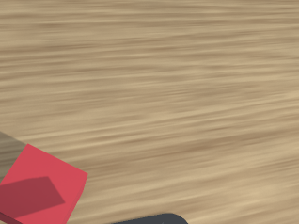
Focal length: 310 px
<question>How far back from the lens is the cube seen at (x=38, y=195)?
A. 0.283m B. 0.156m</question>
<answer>B</answer>
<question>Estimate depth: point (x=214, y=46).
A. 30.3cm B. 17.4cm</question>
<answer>A</answer>
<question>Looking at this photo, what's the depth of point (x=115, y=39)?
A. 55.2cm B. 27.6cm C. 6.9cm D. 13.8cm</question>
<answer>B</answer>
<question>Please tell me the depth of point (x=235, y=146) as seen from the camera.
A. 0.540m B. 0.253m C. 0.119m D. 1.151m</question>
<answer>B</answer>
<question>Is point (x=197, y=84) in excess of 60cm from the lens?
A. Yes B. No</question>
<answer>B</answer>
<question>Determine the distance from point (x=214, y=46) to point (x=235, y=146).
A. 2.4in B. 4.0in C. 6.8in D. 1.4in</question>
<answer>B</answer>
